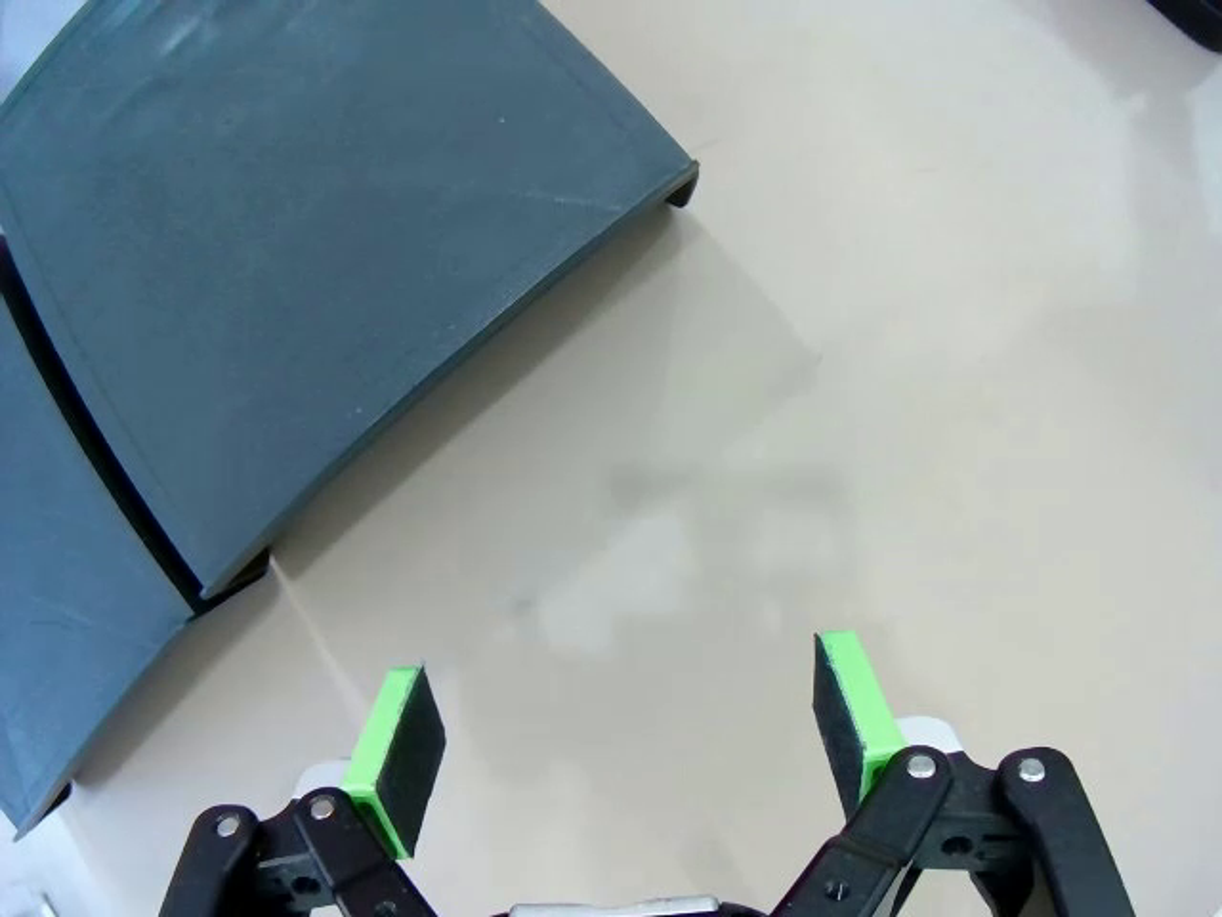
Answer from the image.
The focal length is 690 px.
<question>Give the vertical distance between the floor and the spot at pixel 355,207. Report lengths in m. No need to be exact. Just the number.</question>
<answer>0.07</answer>
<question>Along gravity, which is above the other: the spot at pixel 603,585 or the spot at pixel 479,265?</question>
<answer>spot at pixel 479,265</answer>
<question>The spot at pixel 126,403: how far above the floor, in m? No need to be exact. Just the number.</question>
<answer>0.08</answer>
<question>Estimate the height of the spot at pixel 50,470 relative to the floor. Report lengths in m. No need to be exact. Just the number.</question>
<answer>0.08</answer>
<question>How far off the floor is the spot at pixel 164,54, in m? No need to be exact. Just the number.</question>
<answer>0.10</answer>
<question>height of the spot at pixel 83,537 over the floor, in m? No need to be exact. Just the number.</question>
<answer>0.07</answer>
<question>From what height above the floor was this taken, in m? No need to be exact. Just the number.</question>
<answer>0.24</answer>
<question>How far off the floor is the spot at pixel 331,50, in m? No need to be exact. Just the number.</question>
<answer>0.09</answer>
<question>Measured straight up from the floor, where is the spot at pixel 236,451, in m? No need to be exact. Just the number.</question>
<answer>0.07</answer>
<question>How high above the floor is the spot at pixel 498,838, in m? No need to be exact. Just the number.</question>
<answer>0.00</answer>
